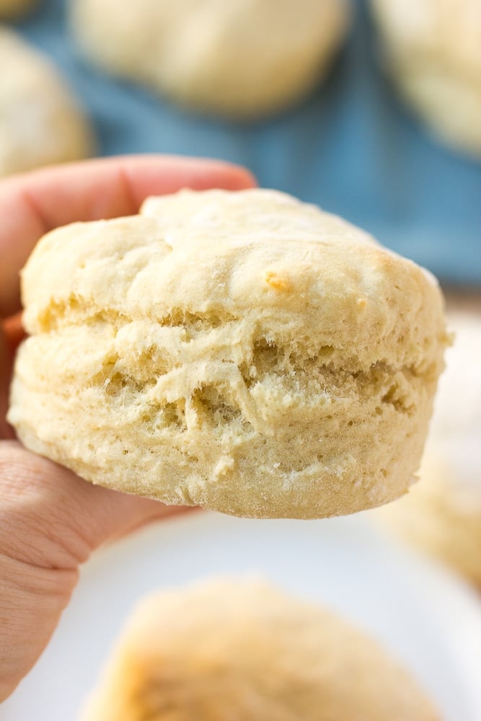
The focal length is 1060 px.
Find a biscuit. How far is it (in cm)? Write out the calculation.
Pixel: (228, 355)
Edges: (27, 326), (434, 377)
Span in pixels = √((434 - 27)² + (377 - 326)²) = 410 px
True span ≈ 6.7 cm
Depth = focal length × true span / span in pixels = 1060 × 6.7 / 410 = 17.3 cm
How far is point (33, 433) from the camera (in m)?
0.189
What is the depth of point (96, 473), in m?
0.179
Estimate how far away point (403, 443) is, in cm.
18.2
